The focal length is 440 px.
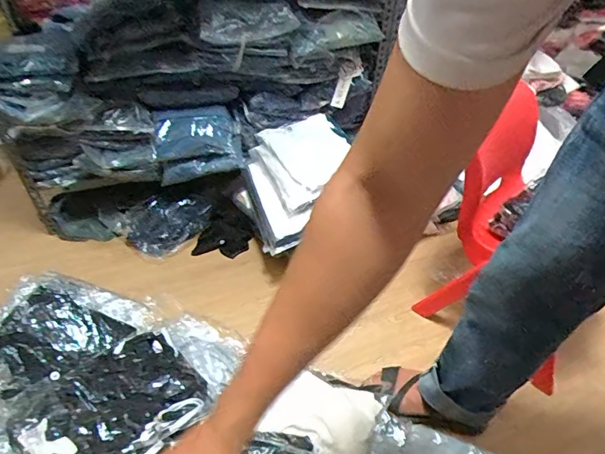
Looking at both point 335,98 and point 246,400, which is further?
point 335,98

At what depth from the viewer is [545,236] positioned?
0.523 metres

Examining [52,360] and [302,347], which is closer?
[302,347]

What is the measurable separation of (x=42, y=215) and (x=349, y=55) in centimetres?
96.1

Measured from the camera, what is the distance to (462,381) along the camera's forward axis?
0.739 metres

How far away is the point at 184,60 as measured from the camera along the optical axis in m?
1.068

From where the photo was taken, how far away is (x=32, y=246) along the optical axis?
3.948ft

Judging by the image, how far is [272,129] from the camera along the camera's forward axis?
122.1 cm

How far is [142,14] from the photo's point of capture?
40.18 inches

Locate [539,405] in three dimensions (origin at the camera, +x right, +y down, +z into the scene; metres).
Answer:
(0.513, 0.387, 0.951)

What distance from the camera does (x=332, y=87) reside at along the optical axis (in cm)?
124.3

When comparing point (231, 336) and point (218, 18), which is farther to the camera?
point (218, 18)

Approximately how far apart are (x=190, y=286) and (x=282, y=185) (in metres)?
0.370

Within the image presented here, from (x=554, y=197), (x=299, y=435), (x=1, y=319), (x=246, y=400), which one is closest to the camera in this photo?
(x=246, y=400)

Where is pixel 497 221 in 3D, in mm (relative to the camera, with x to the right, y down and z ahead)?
(412, -12, 930)

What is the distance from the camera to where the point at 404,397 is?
2.915ft

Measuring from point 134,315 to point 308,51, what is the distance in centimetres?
76.9

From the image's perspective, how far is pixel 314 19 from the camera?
3.492 feet

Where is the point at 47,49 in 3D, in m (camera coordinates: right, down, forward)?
(-0.585, -0.407, 1.009)

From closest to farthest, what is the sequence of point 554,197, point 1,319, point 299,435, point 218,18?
point 554,197, point 299,435, point 1,319, point 218,18

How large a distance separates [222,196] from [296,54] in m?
0.423

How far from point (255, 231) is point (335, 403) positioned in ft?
2.076

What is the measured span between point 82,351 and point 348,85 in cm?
91.3
